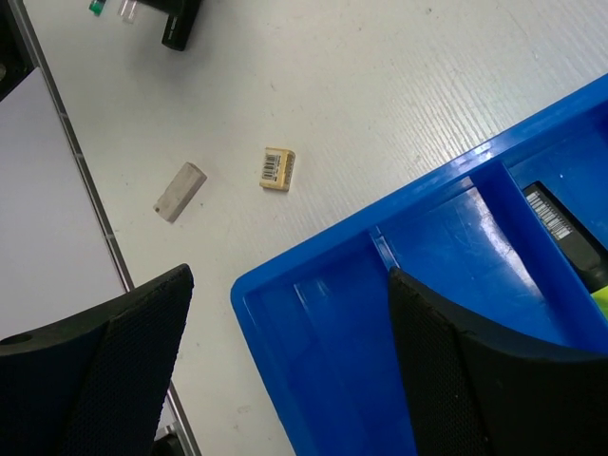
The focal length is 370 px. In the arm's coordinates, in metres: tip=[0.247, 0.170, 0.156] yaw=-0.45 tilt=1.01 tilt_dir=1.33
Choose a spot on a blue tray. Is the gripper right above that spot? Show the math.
Blue tray: pixel (461, 228)
Spot straight below the gripper: (354, 270)
Offset right in the image: about 0.076 m
Offset up in the image: about 0.030 m
Image right, in the arm's axes = (cos(yaw), sin(yaw)) = (cos(-0.45), sin(-0.45)) = (0.900, -0.435)
Image up, in the arm's axes = (-sin(yaw), cos(yaw)) = (0.435, 0.900)
Move = offset right * image right + offset up * image up = 0.076 * (0.900, -0.435) + 0.030 * (0.435, 0.900) = (0.081, -0.006) m
Goal = tip + move = (0.247, 0.170) + (0.081, -0.006) = (0.328, 0.164) m
Length of the move = sqrt(0.081^2 + (-0.006)^2) = 0.081 m
Lined up (within 0.02 m)? 0.081 >= 0.02, so no
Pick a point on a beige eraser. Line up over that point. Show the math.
Beige eraser: pixel (191, 178)
Spot straight below the gripper: (354, 270)
Offset right in the image: about -0.142 m
Offset up in the image: about 0.079 m
Image right, in the arm's axes = (cos(yaw), sin(yaw)) = (cos(-0.45), sin(-0.45)) = (0.900, -0.435)
Image up, in the arm's axes = (-sin(yaw), cos(yaw)) = (0.435, 0.900)
Move = offset right * image right + offset up * image up = -0.142 * (0.900, -0.435) + 0.079 * (0.435, 0.900) = (-0.093, 0.133) m
Goal = tip + move = (0.247, 0.170) + (-0.093, 0.133) = (0.154, 0.303) m
Length of the move = sqrt((-0.093)^2 + 0.133^2) = 0.162 m
Lined up to begin with (within 0.02 m)? 0.162 >= 0.02, so no
